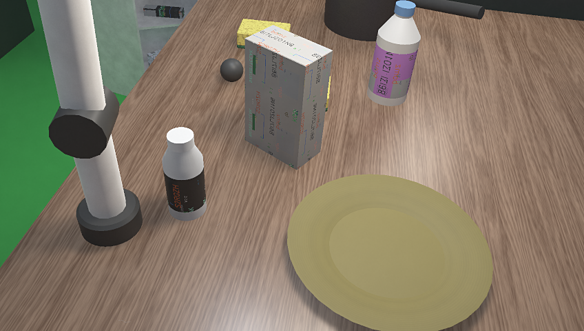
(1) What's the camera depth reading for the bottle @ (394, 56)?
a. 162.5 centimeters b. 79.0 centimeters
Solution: b
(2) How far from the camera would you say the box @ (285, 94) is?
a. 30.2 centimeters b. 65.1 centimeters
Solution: b
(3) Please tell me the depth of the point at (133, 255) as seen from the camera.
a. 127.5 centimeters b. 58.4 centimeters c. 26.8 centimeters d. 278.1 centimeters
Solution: b
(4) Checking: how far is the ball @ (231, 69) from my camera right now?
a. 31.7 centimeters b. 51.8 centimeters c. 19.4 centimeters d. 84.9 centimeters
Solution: d
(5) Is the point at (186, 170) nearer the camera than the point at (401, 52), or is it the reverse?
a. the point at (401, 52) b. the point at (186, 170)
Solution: b
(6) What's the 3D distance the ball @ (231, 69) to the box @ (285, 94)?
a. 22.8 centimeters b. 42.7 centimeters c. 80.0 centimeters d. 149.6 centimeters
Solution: a
